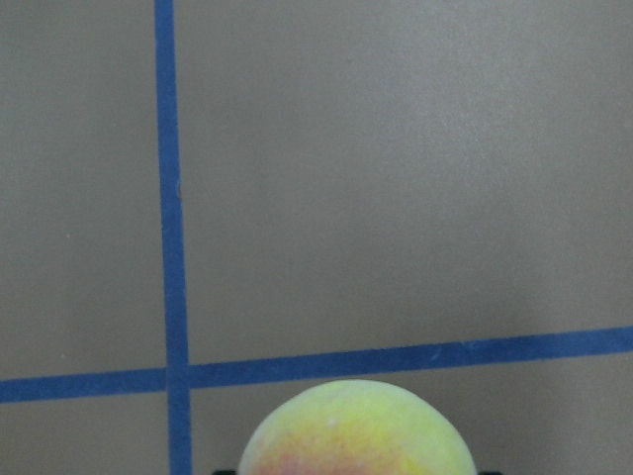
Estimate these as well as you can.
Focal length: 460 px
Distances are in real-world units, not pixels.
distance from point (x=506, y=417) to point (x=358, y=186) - 0.112 metres.
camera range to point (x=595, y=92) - 0.201 metres.
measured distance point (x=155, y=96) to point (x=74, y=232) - 0.076 metres.
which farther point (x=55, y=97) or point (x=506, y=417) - Point (x=55, y=97).
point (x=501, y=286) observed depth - 0.190 metres.
